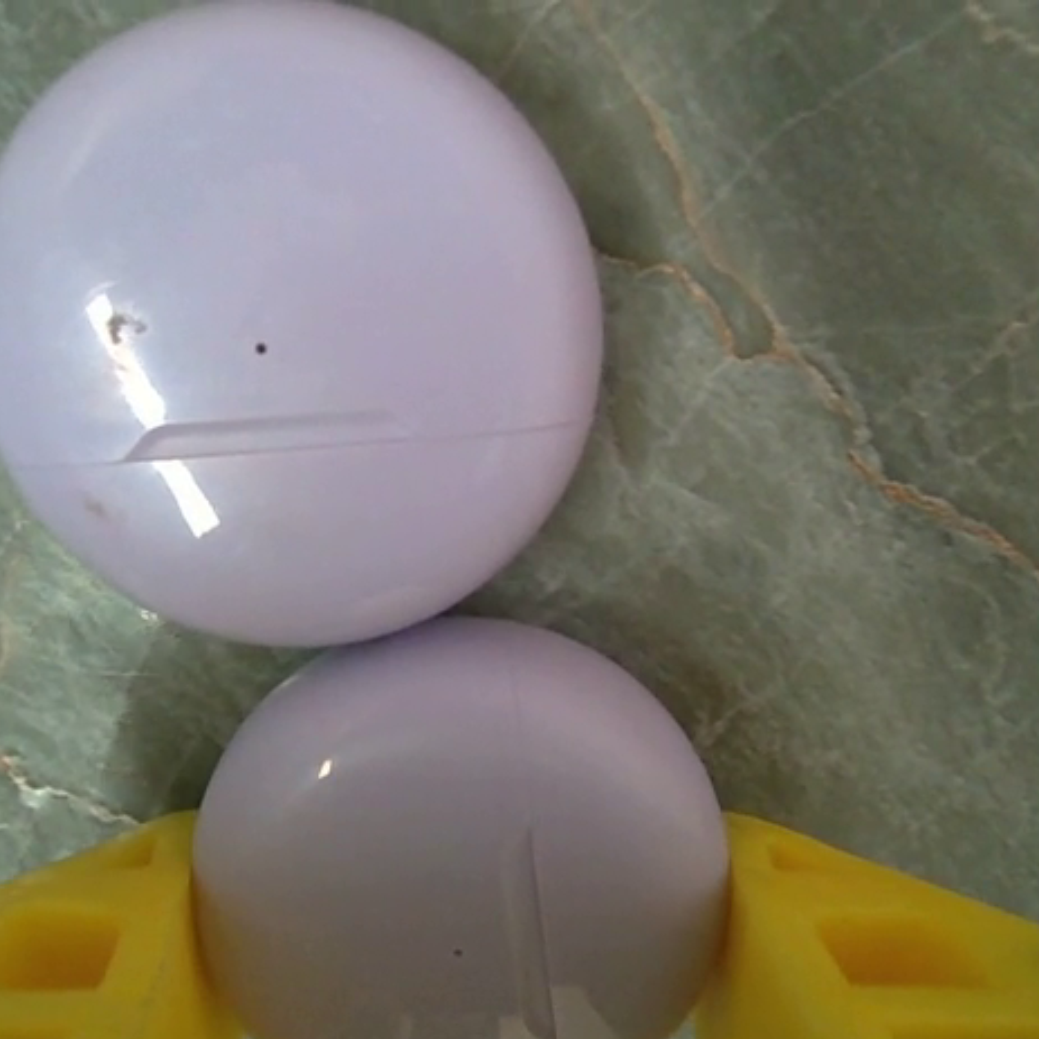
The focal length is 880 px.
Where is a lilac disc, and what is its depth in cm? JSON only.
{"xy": [286, 308], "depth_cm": 6.3}
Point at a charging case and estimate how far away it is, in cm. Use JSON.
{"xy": [458, 840], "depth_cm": 7.2}
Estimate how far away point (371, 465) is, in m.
0.07
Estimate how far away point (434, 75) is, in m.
0.06
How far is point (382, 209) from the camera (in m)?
0.06
